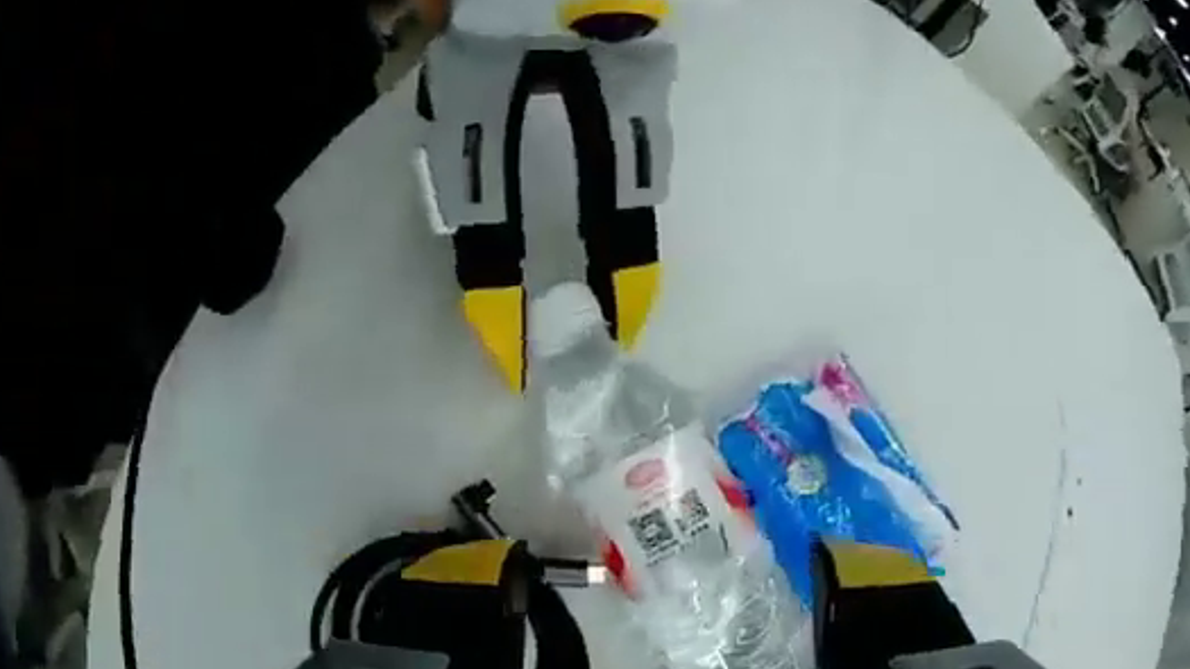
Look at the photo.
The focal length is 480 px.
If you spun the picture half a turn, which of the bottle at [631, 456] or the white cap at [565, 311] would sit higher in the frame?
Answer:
The bottle
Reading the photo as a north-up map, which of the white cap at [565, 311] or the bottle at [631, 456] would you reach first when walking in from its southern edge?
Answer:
The bottle
